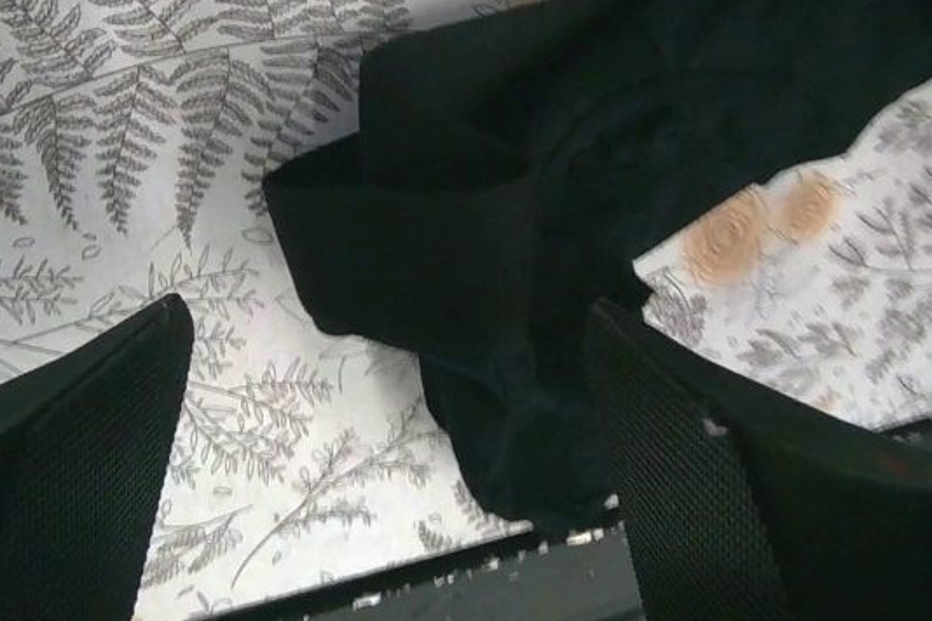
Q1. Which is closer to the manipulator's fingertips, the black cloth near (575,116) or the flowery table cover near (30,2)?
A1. black cloth

